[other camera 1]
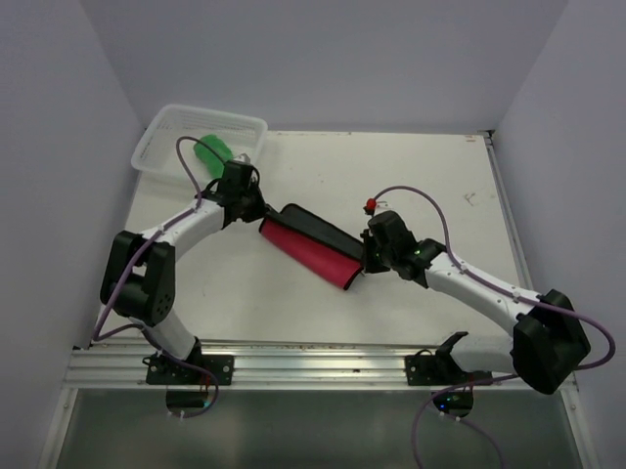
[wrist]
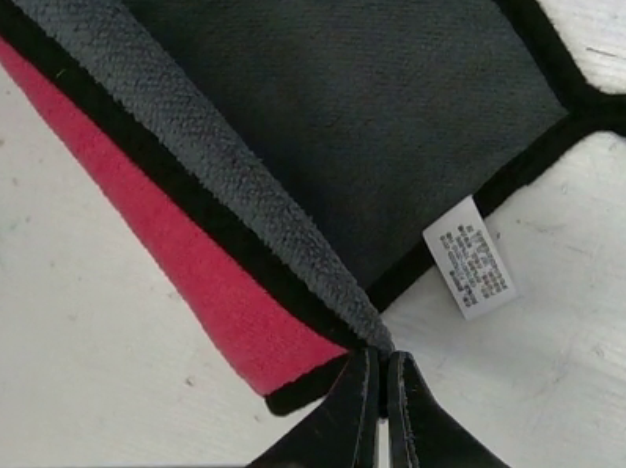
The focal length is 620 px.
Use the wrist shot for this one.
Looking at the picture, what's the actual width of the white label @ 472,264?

Roughly 2.1 cm.

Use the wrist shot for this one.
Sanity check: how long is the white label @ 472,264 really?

Roughly 3.8 cm.

